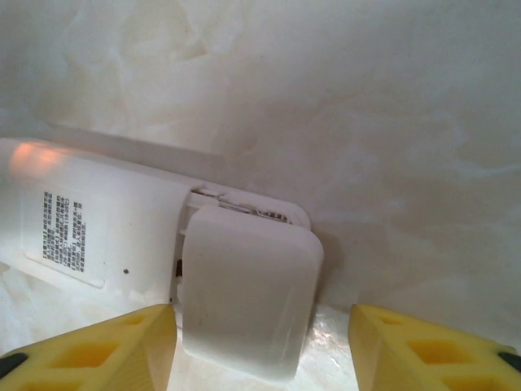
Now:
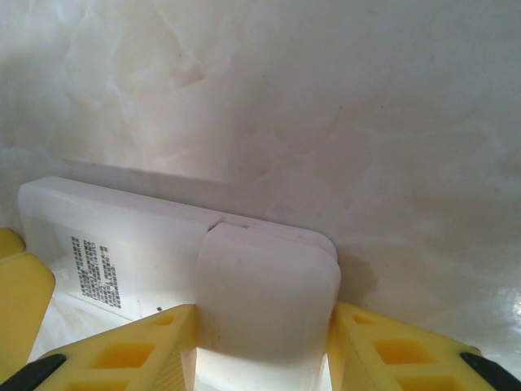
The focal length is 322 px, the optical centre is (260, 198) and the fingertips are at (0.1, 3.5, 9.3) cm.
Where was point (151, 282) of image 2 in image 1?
[123, 241]
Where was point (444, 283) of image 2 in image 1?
[405, 259]
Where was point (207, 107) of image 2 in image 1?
[205, 81]
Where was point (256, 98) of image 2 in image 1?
[252, 75]
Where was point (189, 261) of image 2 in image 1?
[167, 219]
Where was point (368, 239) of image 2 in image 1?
[340, 214]
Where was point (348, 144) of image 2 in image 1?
[330, 125]
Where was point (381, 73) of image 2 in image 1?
[365, 64]
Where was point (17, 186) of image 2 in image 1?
out of view
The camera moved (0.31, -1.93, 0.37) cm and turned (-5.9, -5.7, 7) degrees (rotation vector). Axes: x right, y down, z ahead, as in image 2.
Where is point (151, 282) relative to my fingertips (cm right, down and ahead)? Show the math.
In image 1: (123, 241)
Lens distortion: small
With the camera's turn undone = (123, 241) rotated by (5.9, 5.7, -7) degrees = (164, 220)
Disparity in y = 220 − 282 = -62 px
Pixels from centre = 220 − 198 = 22 px
Depth = (focal length × move down − pixels from centre × move ahead) ÷ disparity = (322 × (-1.93) − 22 × 0.37) ÷ (-62) = (-621.46 − 8.14) ÷ (-62) = -629.6 ÷ (-62) = 10.2 cm
Right of the camera = (x − centre x) × depth ÷ focal length = (151 − 260) × 10.2 ÷ 322 = -3.5 cm
Down from the camera = (y − centre y) × depth ÷ focal length = (282 − 198) × 10.2 ÷ 322 = 2.7 cm
Offset = (right, down, depth) − fingertips = (-3.5, 2.7, 10.2) − (0.1, 3.5, 9.3) = (-3.6, -0.8, 0.9) cm
Between the fingers? maybe
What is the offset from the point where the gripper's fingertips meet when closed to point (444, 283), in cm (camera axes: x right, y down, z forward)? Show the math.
In image 1: (405, 259)
Lens distortion: small
With the camera's turn undone = (405, 259) rotated by (5.9, 5.7, -7) degrees = (448, 207)
Disparity in y = 207 − 283 = -76 px
Pixels from centre = 207 − 198 = 9 px
Depth = (focal length × move down − pixels from centre × move ahead) ÷ disparity = (322 × (-1.93) − 9 × 0.37) ÷ (-76) = (-621.46 − 3.33) ÷ (-76) = -624.79 ÷ (-76) = 8.2 cm
Right of the camera = (x − centre x) × depth ÷ focal length = (444 − 260) × 8.2 ÷ 322 = 4.7 cm
Down from the camera = (y − centre y) × depth ÷ focal length = (283 − 198) × 8.2 ÷ 322 = 2.2 cm
Offset = (right, down, depth) − fingertips = (4.7, 2.2, 8.2) − (0.1, 3.5, 9.3) = (4.6, -1.3, -1.1) cm
Between the fingers? maybe
